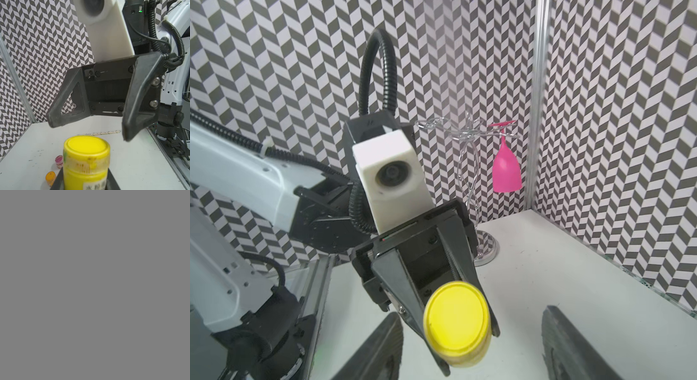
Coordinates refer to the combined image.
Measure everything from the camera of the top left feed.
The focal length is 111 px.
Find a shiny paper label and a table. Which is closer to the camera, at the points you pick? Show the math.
Shiny paper label: at (95, 188), depth ≈ 7.1 cm
Table: at (134, 163), depth ≈ 38.8 cm
Depths: 7.1 < 38.8
Closer to the camera: shiny paper label
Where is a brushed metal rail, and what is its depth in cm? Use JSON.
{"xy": [5, 55], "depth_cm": 64.9}
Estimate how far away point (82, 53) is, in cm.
63.4
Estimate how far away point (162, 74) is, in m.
0.111
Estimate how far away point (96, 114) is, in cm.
16.7
